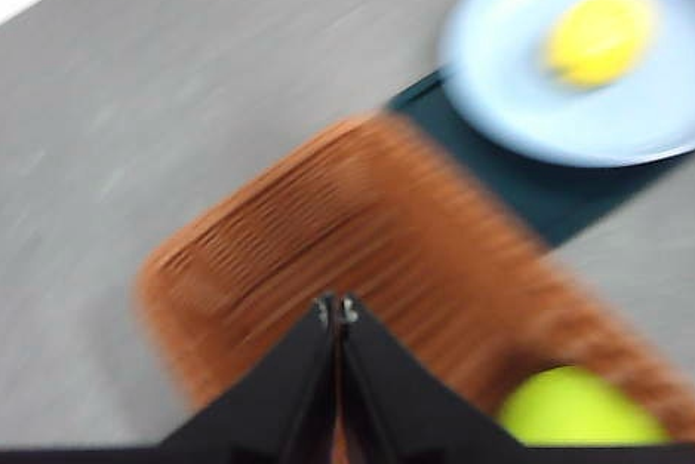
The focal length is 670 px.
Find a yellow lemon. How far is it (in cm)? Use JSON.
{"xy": [600, 37], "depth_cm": 43.5}
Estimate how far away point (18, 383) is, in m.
0.463
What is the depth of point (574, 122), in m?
0.459
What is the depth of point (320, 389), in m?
0.102
